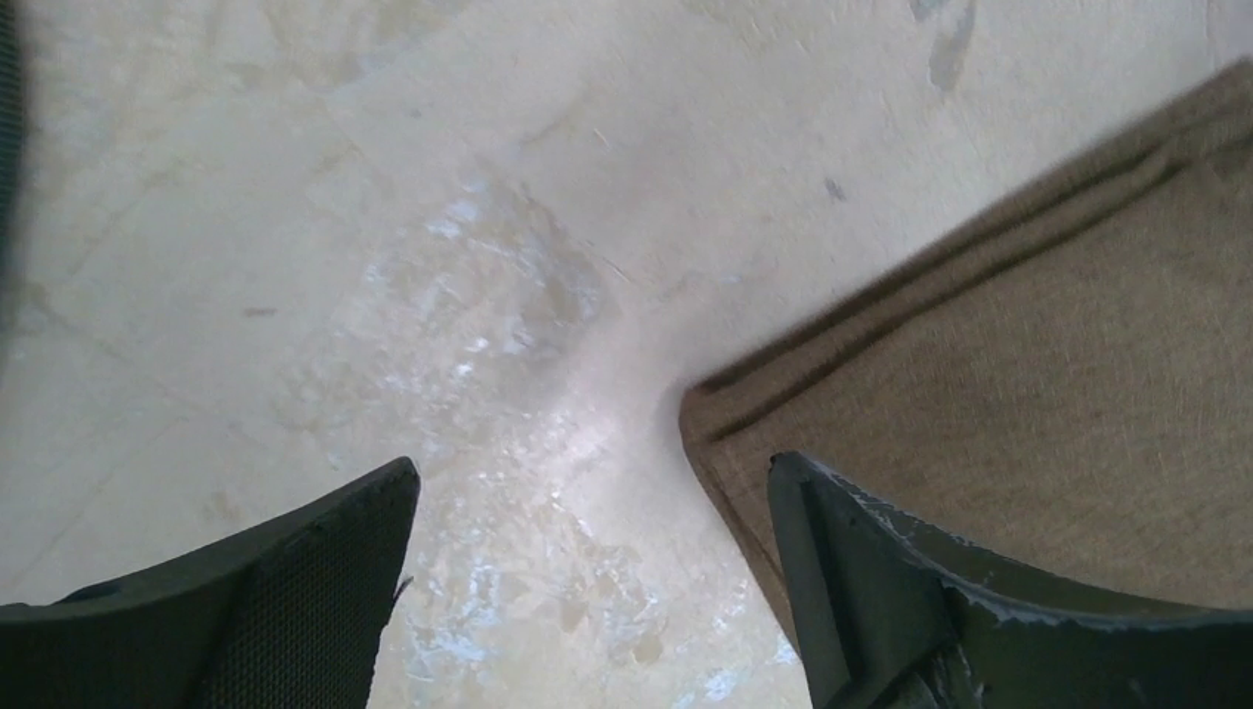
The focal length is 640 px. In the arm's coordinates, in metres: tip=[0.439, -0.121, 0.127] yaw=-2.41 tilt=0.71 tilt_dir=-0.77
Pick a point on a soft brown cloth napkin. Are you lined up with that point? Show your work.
Soft brown cloth napkin: at (1020, 387)
Spot straight below the gripper: (631, 387)
Gap right in the picture ~ 0.157 m
Gap up in the picture ~ 0.001 m
Picture right, in the arm's axes = (cos(yaw), sin(yaw)) = (cos(-2.41), sin(-2.41)) = (-0.744, -0.668)
Picture up, in the arm's axes = (-sin(yaw), cos(yaw)) = (0.668, -0.744)
Move = gap right * picture right + gap up * picture up = 0.157 * (-0.744, -0.668) + 0.001 * (0.668, -0.744) = (-0.116, -0.106) m
Goal = tip + move = (0.439, -0.121) + (-0.116, -0.106) = (0.323, -0.227) m
Length of the move = sqrt((-0.116)**2 + (-0.106)**2) = 0.157 m
Lined up (within 0.02 m)? 0.157 >= 0.02, so no
